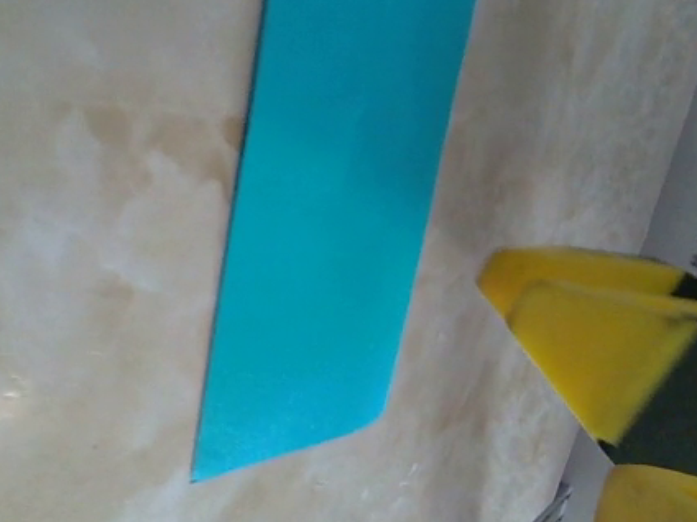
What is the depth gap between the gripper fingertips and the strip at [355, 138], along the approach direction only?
About 122 millimeters
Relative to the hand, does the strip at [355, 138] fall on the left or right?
Right
